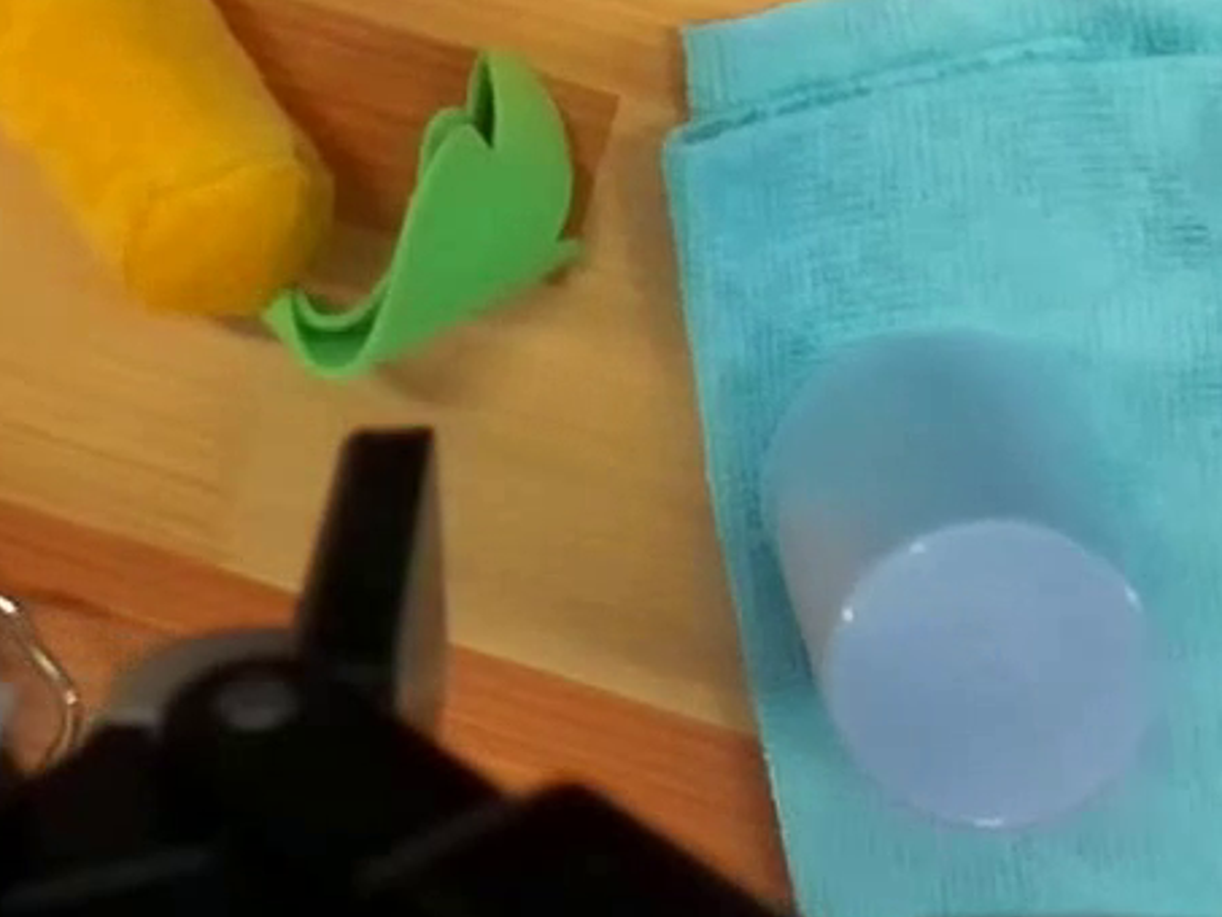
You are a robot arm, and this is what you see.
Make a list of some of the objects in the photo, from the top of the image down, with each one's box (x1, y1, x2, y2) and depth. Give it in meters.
1. green cloth: [264, 51, 577, 378], 0.268 m
2. translucent plastic cup: [763, 332, 1155, 828], 0.232 m

